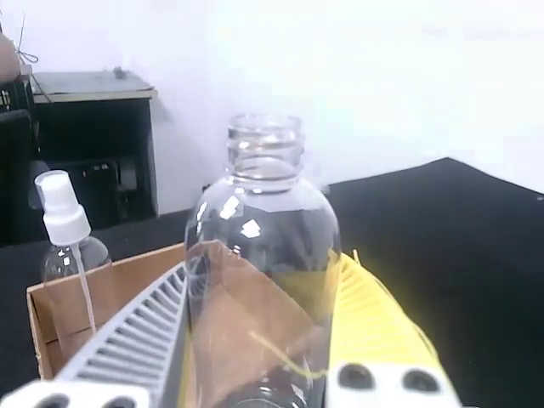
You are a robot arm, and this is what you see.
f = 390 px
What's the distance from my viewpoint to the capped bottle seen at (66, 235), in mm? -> 204
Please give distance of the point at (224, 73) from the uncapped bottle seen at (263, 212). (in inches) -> 57.6
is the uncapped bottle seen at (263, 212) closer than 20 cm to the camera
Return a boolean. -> true
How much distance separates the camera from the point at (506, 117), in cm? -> 66.5
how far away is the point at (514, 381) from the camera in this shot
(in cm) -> 29.4
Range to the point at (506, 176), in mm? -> 686
